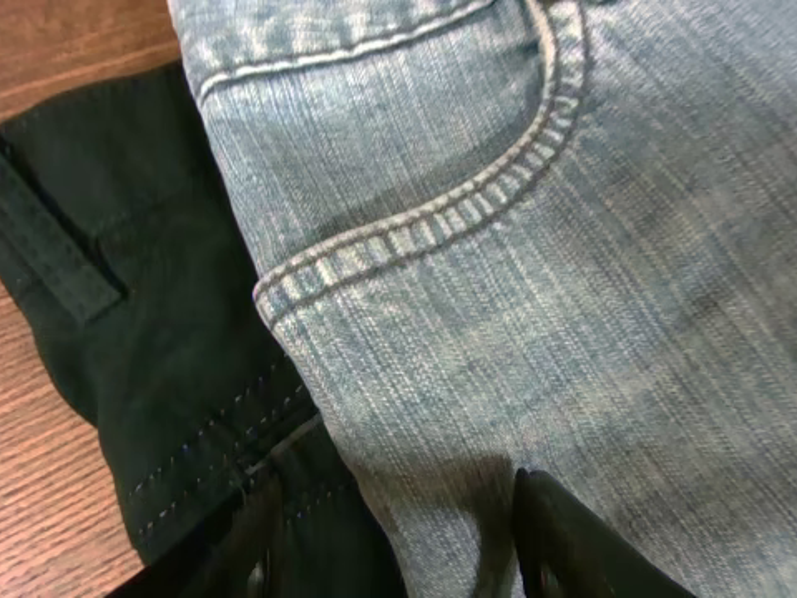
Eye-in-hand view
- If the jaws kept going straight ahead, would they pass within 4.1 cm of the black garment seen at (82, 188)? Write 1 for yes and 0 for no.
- 0
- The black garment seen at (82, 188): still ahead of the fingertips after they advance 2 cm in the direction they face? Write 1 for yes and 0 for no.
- 1
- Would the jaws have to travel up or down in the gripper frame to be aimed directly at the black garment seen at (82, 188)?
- up
